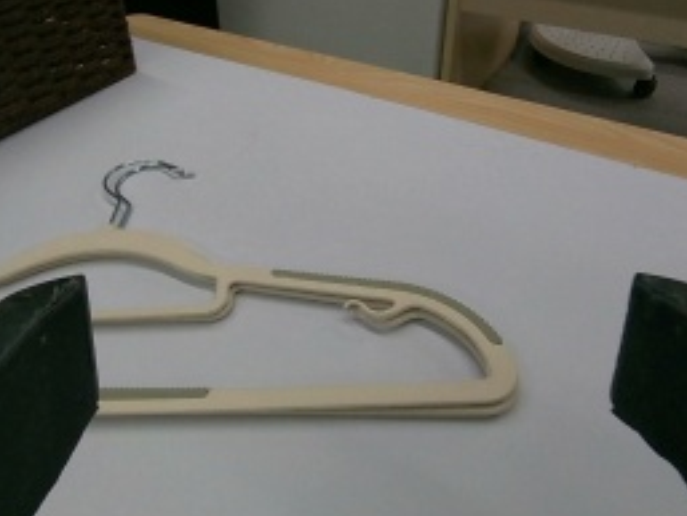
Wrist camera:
what's the gap in depth from the spot at pixel x=562, y=498 to the spot at pixel x=271, y=279 0.085 m
what's the gap in depth from the spot at pixel x=413, y=506 to the spot at pixel x=223, y=46 0.393 m
what's the gap in depth from the spot at pixel x=86, y=495 to the spot at pixel x=220, y=54 0.379 m
Less than 1 m between the lens and the spot at pixel x=137, y=70? yes
